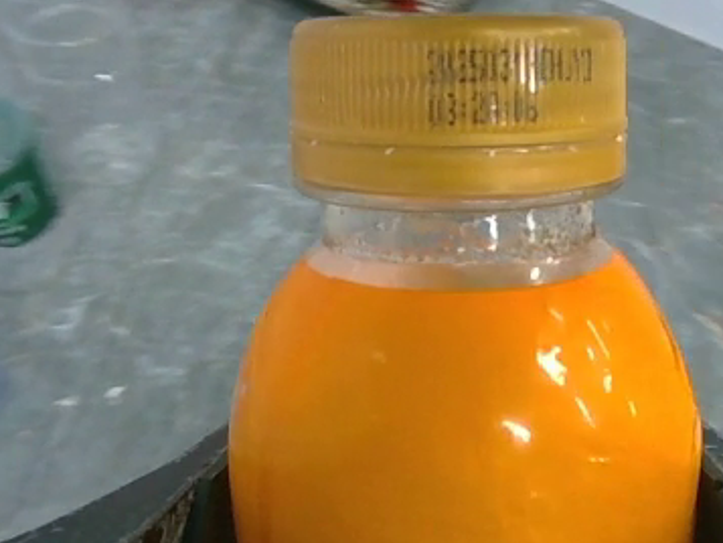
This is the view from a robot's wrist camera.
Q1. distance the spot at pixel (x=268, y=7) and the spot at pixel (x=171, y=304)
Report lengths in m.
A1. Approximately 0.282m

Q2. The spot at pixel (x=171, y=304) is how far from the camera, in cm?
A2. Approximately 49.8cm

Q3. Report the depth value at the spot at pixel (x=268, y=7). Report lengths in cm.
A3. Approximately 65.6cm

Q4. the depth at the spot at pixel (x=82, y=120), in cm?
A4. Approximately 50.2cm

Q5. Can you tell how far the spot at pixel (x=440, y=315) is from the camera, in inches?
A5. Approximately 3.3in

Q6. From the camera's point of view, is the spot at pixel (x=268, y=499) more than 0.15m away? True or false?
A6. False

